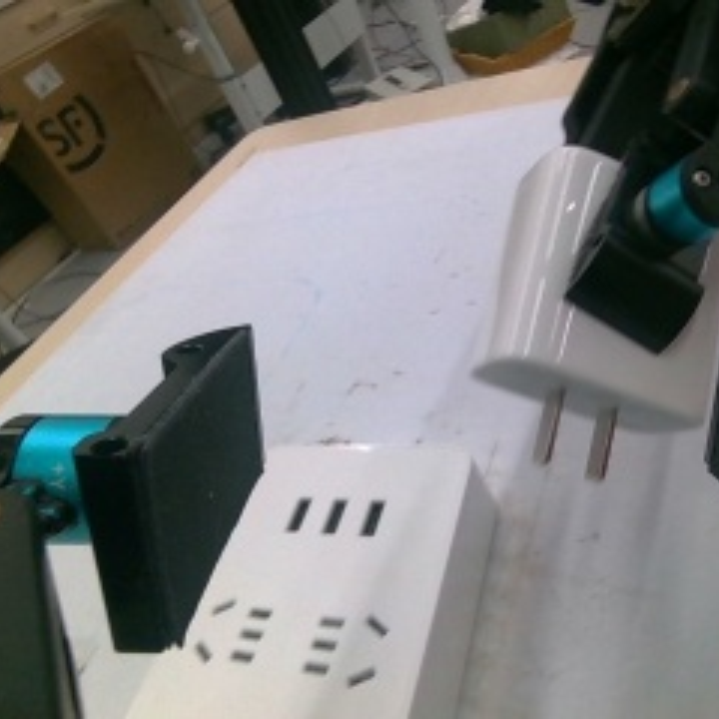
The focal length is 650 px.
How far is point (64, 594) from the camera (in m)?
0.270
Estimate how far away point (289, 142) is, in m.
0.596
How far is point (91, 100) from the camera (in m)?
2.238
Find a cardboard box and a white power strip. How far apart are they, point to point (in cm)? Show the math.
Cardboard box: pixel (100, 157), depth: about 228.7 cm
White power strip: pixel (328, 636), depth: about 18.2 cm
Difference across the image: about 138.4 cm
Depth difference = 228.7 - 18.2 = 210.5 cm
Straight-line distance = sqrt(difference across the image^2 + depth difference^2) = sqrt(138.4^2 + 210.5^2) = 251.9 cm
